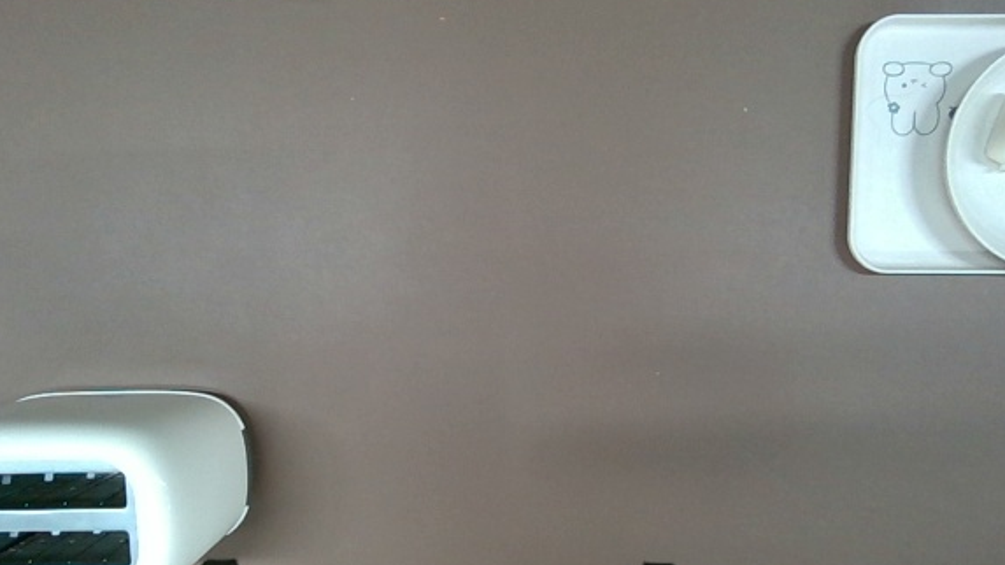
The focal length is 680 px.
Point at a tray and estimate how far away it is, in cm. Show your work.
Position in the image: (919, 62)
Edge pixels: (941, 272), (944, 15)
Size in pixels = √((944 - 941)² + (272 - 15)²) = 257 px
Physical size ≈ 22.1 cm
Distance from the camera = focal length × physical size / size in pixels = 680 × 22.1 / 257 = 58.5 cm
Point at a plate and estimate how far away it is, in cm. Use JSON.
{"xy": [997, 202], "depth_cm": 59.6}
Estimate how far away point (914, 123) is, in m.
0.592
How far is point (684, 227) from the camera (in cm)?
60.3
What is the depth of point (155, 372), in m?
0.613
